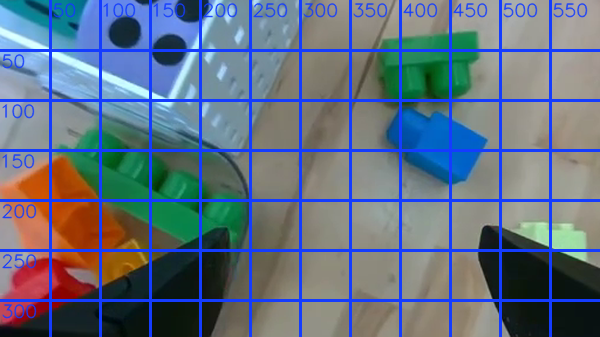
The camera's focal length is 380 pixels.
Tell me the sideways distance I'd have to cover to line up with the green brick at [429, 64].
Right 5.9 cm.
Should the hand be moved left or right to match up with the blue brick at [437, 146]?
Right.
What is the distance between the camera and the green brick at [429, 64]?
25.0 cm.
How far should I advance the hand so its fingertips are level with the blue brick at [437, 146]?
13.5 cm.
